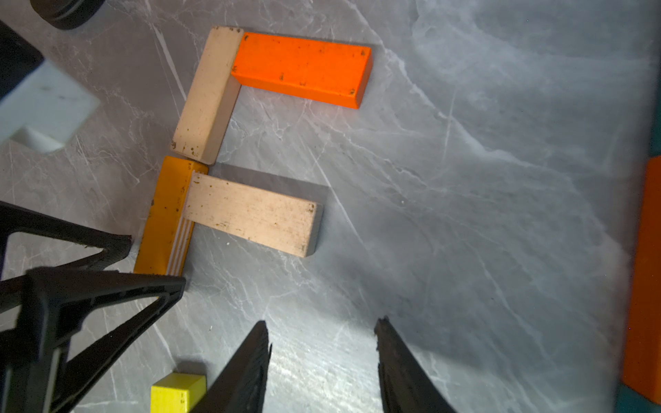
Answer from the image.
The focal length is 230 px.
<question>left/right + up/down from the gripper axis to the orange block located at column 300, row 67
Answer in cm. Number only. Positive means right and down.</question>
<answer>-1.5, -9.3</answer>
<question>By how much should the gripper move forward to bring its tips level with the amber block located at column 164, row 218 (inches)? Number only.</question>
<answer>2.8</answer>
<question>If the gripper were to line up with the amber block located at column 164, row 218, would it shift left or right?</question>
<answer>left</answer>
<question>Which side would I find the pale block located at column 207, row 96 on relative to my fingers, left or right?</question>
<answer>left</answer>
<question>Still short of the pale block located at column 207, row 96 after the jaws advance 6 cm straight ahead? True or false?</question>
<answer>True</answer>
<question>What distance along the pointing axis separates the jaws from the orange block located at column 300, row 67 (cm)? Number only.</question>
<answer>9.7</answer>
